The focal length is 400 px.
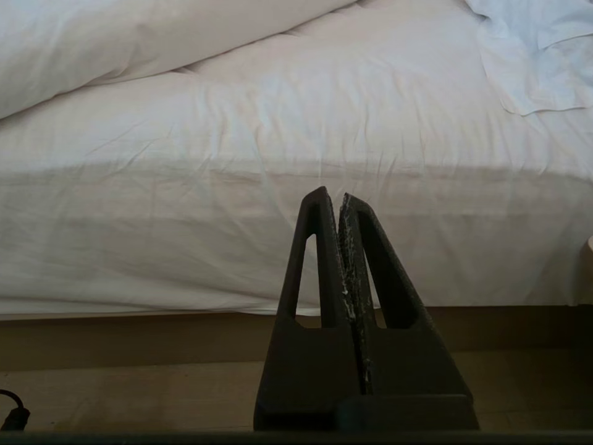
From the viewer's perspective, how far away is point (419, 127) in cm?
42.4

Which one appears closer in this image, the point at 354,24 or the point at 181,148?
the point at 181,148

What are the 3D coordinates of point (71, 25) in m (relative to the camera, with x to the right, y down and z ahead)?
(-0.234, -0.206, 0.424)

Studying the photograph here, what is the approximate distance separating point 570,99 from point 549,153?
83 millimetres

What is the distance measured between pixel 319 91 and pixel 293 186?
126 millimetres

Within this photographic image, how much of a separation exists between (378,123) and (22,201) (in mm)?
388

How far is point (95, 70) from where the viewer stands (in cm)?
44.7

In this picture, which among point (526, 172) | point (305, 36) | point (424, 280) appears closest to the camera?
point (526, 172)

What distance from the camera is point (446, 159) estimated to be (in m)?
0.412

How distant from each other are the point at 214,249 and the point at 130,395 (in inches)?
15.46

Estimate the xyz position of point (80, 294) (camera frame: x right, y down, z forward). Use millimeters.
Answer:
(-266, 89, 503)

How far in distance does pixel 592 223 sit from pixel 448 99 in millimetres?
219

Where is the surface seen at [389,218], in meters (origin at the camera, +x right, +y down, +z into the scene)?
(0.102, -0.004, 0.437)

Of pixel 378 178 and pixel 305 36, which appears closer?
pixel 378 178

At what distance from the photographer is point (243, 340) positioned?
0.648 meters

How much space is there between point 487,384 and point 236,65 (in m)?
0.707

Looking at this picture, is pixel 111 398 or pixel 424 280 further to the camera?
pixel 111 398

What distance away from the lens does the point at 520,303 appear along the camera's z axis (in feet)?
1.789

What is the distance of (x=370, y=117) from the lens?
1.427 feet

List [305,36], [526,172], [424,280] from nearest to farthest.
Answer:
[526,172]
[424,280]
[305,36]

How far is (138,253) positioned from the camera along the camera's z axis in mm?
469

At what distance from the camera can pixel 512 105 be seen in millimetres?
444

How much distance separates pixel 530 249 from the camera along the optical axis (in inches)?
18.39
